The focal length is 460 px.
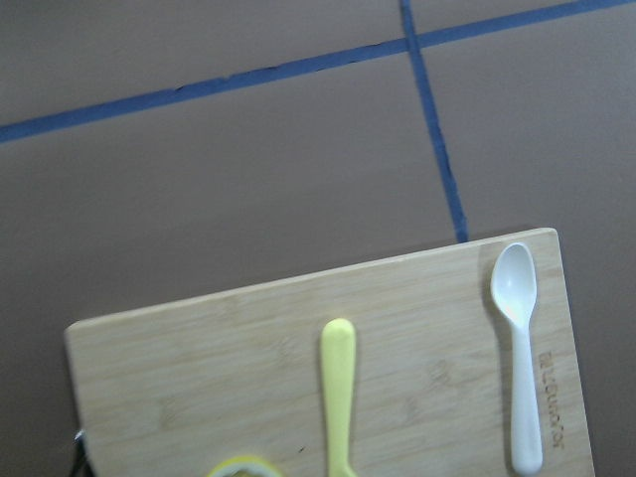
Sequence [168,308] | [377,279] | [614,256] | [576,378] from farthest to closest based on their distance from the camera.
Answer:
[614,256]
[576,378]
[377,279]
[168,308]

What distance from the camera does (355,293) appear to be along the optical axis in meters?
0.30

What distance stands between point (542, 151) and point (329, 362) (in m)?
0.22

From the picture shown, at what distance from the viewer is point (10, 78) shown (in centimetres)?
28.3

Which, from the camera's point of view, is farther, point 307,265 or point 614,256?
point 614,256

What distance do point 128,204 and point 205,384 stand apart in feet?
0.40

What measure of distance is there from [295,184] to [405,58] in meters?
0.12

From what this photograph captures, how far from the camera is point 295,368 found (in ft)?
0.97

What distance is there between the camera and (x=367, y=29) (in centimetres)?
32.4

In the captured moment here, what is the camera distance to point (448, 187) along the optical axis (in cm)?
33.3

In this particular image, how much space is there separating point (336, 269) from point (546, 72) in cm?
22.1

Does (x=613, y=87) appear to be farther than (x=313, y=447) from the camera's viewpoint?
Yes

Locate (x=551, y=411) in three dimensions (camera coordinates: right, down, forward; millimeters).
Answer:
(164, 120, 325)

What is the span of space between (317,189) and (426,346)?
12.9 cm

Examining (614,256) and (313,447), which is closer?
(313,447)

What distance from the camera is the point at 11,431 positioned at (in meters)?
0.28

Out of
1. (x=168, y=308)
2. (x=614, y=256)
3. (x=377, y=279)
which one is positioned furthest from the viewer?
(x=614, y=256)

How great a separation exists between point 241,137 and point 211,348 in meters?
0.14

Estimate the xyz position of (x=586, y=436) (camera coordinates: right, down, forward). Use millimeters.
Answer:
(193, 141, 331)

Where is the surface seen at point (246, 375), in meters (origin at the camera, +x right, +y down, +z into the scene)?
(-0.045, 0.084, 0.290)

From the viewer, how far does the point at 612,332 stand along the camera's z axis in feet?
1.17

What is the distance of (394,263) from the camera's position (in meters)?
0.31

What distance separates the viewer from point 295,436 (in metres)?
0.29
